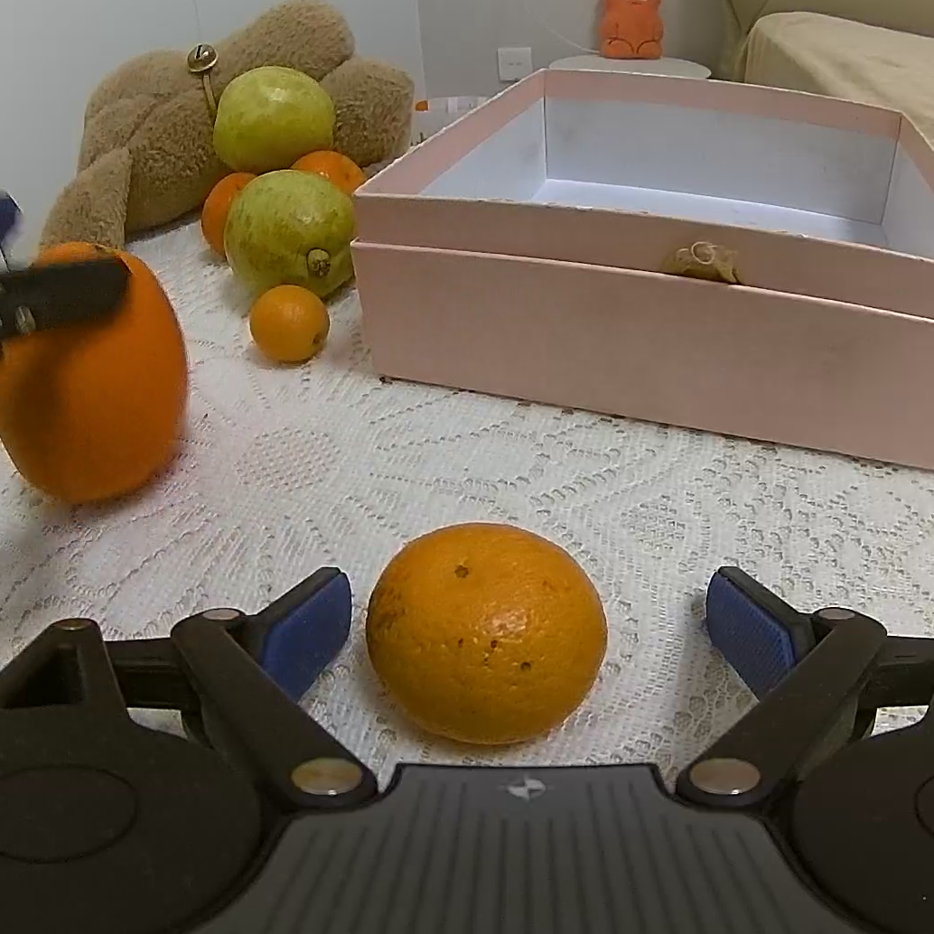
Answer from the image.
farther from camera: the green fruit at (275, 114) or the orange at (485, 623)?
The green fruit

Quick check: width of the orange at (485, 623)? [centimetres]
About 4.5 centimetres

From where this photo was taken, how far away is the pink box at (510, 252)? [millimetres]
About 184 millimetres

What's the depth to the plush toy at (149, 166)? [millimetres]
About 312 millimetres

